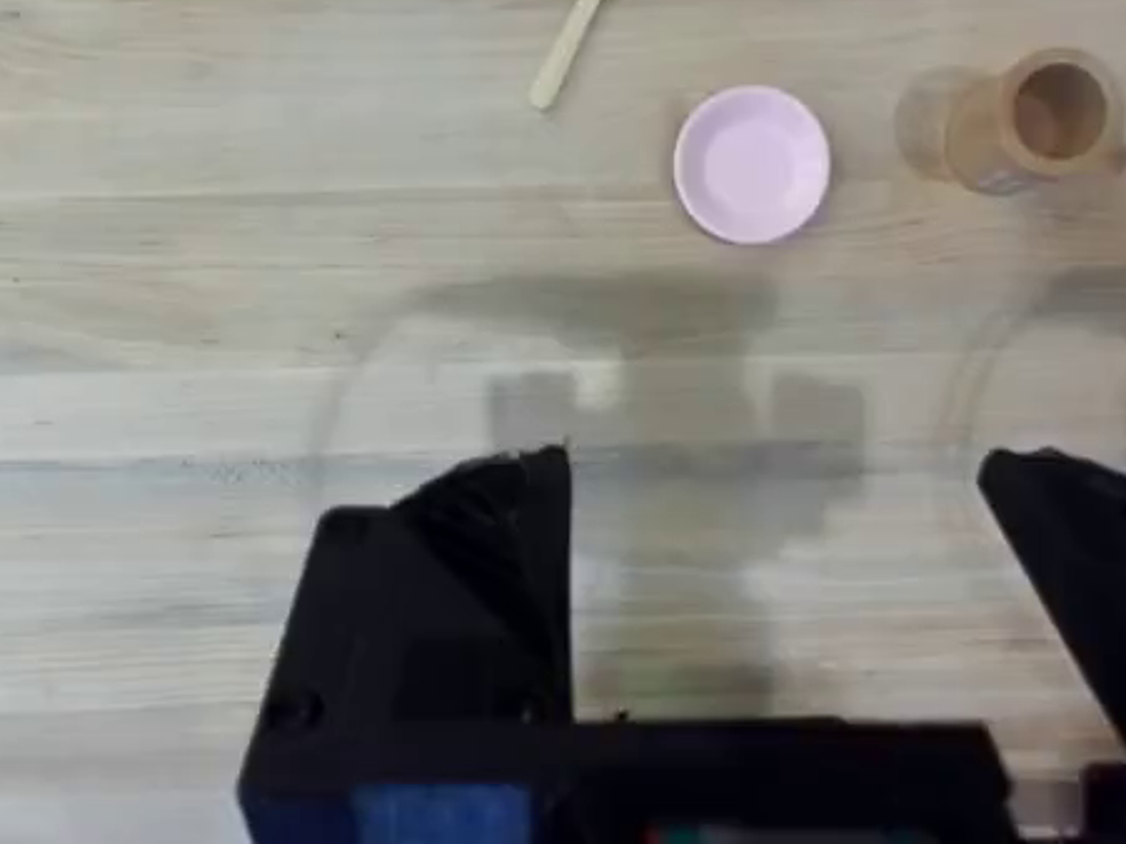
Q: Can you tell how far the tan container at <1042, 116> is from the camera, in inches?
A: 17.7 inches
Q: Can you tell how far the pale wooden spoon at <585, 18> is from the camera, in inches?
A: 18.4 inches
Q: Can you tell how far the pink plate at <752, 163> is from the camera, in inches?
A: 18.4 inches
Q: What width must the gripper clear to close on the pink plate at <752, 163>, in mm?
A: 80 millimeters
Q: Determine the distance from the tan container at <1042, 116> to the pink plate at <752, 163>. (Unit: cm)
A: 14.3 centimeters
